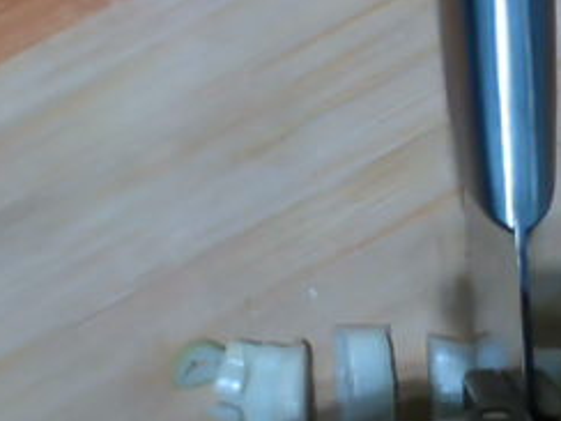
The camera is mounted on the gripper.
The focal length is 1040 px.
> Q: distance between point (286, 134) and point (309, 104), in cm? Digits only.
1.1
> Q: distance between point (139, 60) and point (444, 240), in cm? Digits only.
9.9
> Q: distance between point (178, 233) and point (256, 47), in cm? Digits only.
5.6
> camera to point (286, 134) distance pls
Use cm. Digits only.
29.0
> Depth to point (185, 187), please. Use cm. Digits only.
29.1
> How far into the scene is point (256, 47), counting from the camera, in cm? Digits only.
29.1
> Estimate depth: point (178, 233). Use cm. Digits only.
29.1
